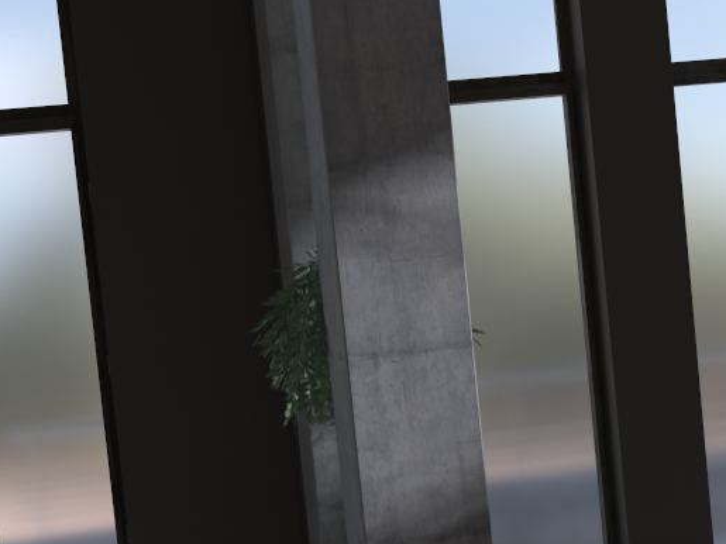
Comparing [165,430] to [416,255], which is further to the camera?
[165,430]

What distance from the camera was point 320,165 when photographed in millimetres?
4878

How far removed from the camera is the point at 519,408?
23.4ft

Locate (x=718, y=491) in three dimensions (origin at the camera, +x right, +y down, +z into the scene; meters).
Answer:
(2.08, 1.29, 7.34)

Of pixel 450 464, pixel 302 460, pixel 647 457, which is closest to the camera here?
pixel 450 464

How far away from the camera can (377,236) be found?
4775 millimetres

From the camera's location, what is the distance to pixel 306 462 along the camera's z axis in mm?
6019

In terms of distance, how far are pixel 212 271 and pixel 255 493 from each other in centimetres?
117

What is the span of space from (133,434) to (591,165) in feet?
9.76

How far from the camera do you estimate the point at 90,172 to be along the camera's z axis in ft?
20.5

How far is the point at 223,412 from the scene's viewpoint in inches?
247

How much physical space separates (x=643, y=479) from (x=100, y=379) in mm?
3088

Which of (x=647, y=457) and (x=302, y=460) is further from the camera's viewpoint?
(x=647, y=457)

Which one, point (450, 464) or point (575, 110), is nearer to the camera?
point (450, 464)

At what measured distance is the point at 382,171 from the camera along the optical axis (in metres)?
4.80

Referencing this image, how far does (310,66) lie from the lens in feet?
16.0

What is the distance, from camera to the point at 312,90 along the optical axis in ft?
16.1

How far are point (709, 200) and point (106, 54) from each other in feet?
11.7

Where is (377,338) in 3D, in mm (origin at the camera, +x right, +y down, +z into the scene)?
(53, 258, 4747)

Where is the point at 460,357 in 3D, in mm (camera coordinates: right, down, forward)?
(374, 332, 4806)

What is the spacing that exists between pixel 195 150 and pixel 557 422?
260 cm

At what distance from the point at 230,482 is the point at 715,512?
117 inches

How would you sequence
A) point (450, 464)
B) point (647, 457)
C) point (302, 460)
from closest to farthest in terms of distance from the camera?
point (450, 464) → point (302, 460) → point (647, 457)
